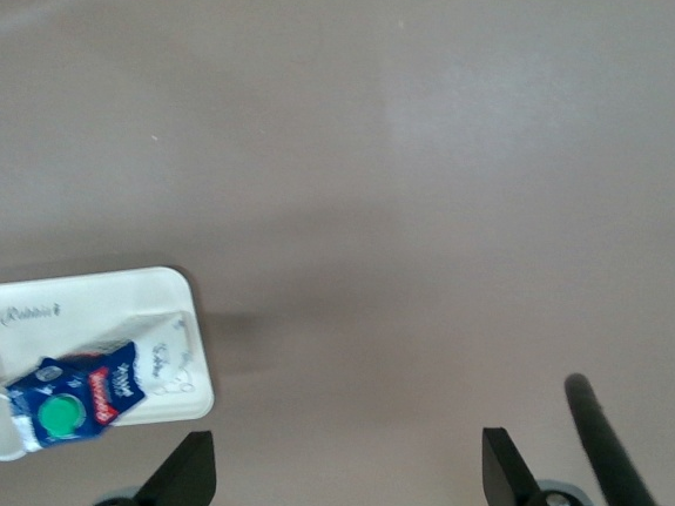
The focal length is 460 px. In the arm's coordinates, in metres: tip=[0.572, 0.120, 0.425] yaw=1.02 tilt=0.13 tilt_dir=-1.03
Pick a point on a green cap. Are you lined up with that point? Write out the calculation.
Green cap: at (61, 415)
Going straight down, the gripper lands at: (386, 240)
Offset right in the picture ≈ -0.291 m
Offset up in the picture ≈ -0.126 m
Picture right, in the arm's axes = (cos(yaw), sin(yaw)) = (cos(1.02), sin(1.02)) = (0.523, 0.852)
Picture up, in the arm's axes = (-sin(yaw), cos(yaw)) = (-0.852, 0.523)
Move = offset right * picture right + offset up * picture up = -0.291 * (0.523, 0.852) + (-0.126) * (-0.852, 0.523) = (-0.045, -0.314) m
New position = tip + move = (0.572, 0.120) + (-0.045, -0.314) = (0.527, -0.194) m
Length of the move = sqrt((-0.045)^2 + (-0.314)^2) = 0.317 m
Lined up (within 0.02 m)? 0.317 >= 0.02, so no
